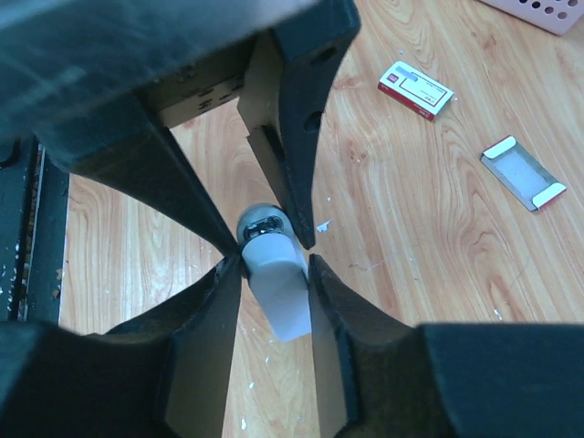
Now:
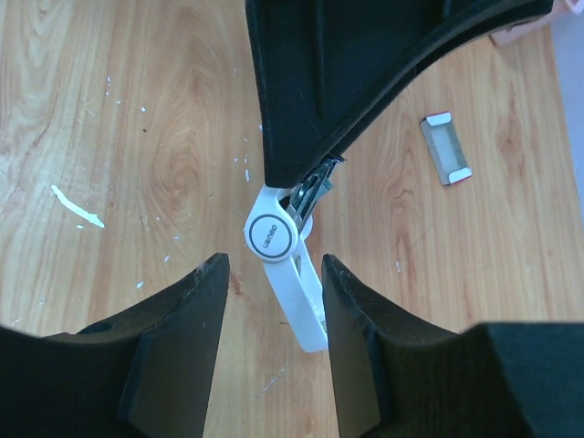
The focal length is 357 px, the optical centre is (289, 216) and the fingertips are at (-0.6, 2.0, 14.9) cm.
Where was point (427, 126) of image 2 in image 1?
[488, 160]
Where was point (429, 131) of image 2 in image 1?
[492, 164]
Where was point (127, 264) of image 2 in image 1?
[238, 370]
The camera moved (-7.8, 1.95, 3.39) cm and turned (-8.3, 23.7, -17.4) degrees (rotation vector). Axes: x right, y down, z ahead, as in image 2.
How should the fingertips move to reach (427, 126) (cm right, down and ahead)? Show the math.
Same point in image 1: (488, 160)
Lens distortion: small
With the camera's turn undone = (488, 160) rotated by (8.3, -23.7, 17.4) degrees = (341, 152)
Parallax in x = 341 - 427 = -86 px
Pixels from centre = 341 - 289 = 52 px
Depth = (focal length * move right - pixels from centre * move ahead) / parallax = (357 * (-7.8) - 52 * 3.39) / (-86) = (-2784.6 - 176.28) / (-86) = -2960.88 / (-86) = 34.4 cm
Right of the camera: about 13.4 cm
Down from the camera: about -8.8 cm
Offset = (right, down, depth) - fingertips = (13.4, -8.8, 34.4) - (-0.6, 2.0, 14.9) = (14.0, -10.8, 19.5) cm
Would the fingertips close on that exact spot? no
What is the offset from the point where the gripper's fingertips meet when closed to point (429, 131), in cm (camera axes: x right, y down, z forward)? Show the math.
Same point in image 1: (492, 164)
Lens distortion: small
With the camera's turn undone = (492, 164) rotated by (8.3, -23.7, 17.4) degrees = (342, 156)
Parallax in x = 342 - 429 = -87 px
Pixels from centre = 342 - 289 = 53 px
Depth = (focal length * move right - pixels from centre * move ahead) / parallax = (357 * (-7.8) - 53 * 3.39) / (-87) = (-2784.6 - 179.67) / (-87) = -2964.27 / (-87) = 34.1 cm
Right of the camera: about 13.5 cm
Down from the camera: about -8.2 cm
Offset = (right, down, depth) - fingertips = (13.5, -8.2, 34.1) - (-0.6, 2.0, 14.9) = (14.1, -10.2, 19.2) cm
Would the fingertips close on that exact spot? no
